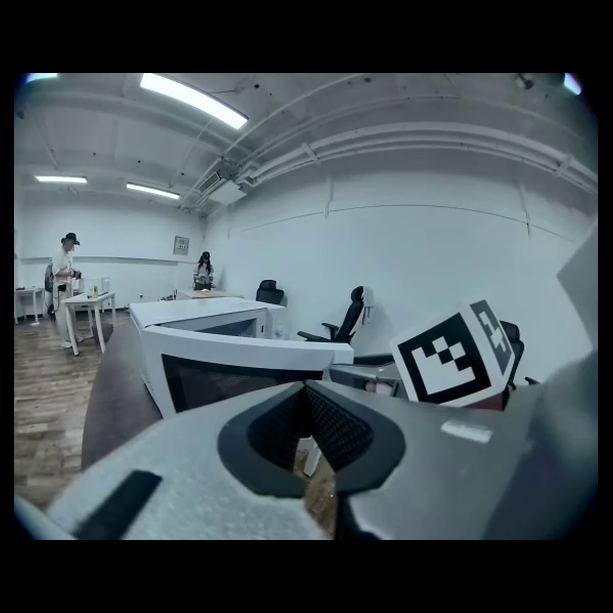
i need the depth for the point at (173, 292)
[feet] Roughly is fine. 13 ft
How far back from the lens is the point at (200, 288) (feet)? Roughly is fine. 10 ft
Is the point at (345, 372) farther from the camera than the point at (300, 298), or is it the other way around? the point at (300, 298)
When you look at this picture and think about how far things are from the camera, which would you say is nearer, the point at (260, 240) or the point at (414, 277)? the point at (414, 277)
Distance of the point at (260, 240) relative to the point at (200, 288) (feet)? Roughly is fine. 6 ft
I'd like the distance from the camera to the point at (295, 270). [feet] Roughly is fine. 8 ft
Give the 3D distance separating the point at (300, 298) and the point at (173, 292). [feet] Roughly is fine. 14 ft
